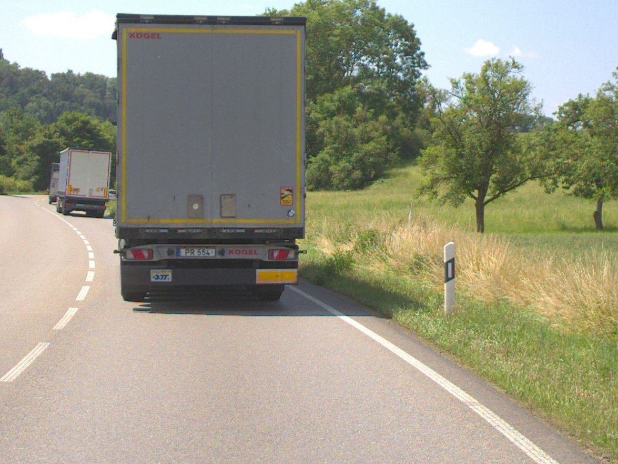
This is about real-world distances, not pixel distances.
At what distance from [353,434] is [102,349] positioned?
6.83 meters

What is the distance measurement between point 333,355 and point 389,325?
420 centimetres

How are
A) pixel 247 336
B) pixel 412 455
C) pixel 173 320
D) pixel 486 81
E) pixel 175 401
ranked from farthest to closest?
pixel 486 81 > pixel 173 320 > pixel 247 336 > pixel 175 401 > pixel 412 455

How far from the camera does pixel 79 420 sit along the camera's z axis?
12.5 m

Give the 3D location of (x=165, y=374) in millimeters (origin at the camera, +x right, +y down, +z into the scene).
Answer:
(-1258, 1239, 15806)

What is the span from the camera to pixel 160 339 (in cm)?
1957

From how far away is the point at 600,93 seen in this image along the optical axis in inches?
2709

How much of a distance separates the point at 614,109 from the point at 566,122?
9.00 m

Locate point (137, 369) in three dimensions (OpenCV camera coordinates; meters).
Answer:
(-1.55, 1.23, 16.25)

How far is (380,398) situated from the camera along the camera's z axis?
13986mm

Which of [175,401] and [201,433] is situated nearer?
[201,433]

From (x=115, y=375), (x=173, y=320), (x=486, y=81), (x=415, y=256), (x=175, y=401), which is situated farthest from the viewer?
(x=486, y=81)

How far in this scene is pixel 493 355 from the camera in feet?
56.6

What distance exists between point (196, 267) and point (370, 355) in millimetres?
7006

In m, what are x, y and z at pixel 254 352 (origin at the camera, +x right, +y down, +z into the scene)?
(-0.55, 1.19, 18.06)

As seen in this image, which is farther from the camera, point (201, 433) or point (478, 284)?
point (478, 284)

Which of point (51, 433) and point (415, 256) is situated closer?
point (51, 433)

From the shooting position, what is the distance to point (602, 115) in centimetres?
6182

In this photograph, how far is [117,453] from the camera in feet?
36.4

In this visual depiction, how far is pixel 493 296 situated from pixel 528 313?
2.98 metres

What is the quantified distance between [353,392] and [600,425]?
269cm

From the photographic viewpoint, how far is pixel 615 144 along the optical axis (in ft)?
197

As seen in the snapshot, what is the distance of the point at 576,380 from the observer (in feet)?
48.0
